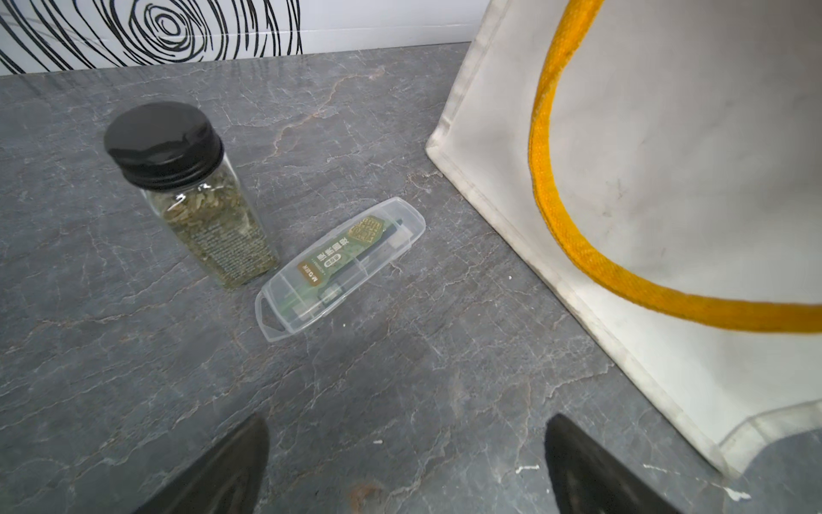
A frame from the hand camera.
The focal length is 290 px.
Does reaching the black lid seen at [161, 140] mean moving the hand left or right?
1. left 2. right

1

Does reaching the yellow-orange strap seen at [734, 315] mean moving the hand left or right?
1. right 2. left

1

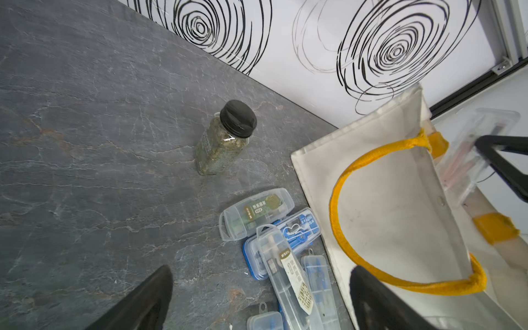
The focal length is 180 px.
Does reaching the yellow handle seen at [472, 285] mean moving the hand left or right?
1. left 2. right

2

